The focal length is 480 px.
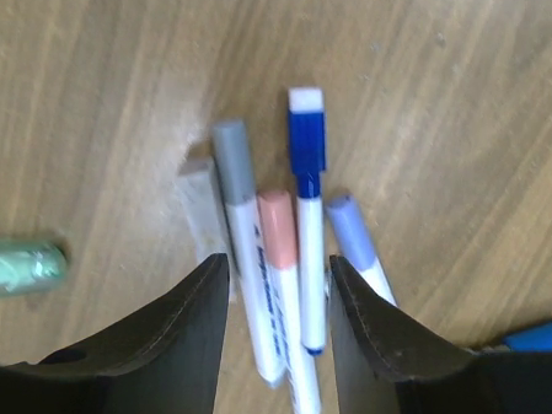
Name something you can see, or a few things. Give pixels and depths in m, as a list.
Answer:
- pink-capped pen [277, 241]: 0.187 m
- purple-capped pen [349, 232]: 0.188 m
- grey-capped pen [234, 167]: 0.175 m
- blue-capped pen [306, 136]: 0.171 m

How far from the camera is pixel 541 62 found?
0.171 metres

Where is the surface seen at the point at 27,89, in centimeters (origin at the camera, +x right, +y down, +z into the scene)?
(-8.8, -4.2, 17.4)

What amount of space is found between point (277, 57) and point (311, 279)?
86mm

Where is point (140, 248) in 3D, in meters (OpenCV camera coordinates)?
(-0.055, 0.017, 0.201)

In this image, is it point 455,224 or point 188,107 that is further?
point 455,224

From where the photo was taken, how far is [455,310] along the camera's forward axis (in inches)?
8.52

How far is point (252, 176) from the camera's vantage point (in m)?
0.184

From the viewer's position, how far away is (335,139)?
0.599ft

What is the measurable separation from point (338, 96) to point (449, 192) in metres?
0.061

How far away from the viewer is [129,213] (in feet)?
0.636

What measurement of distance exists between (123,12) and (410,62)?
0.101 meters

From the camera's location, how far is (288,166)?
0.187m

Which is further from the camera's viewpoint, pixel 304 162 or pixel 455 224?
pixel 455 224

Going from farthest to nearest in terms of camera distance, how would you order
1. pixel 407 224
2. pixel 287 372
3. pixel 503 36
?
pixel 287 372 → pixel 407 224 → pixel 503 36

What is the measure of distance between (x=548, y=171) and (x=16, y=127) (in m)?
0.206

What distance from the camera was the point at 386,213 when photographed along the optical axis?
196 mm

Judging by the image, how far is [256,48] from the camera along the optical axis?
0.169 metres
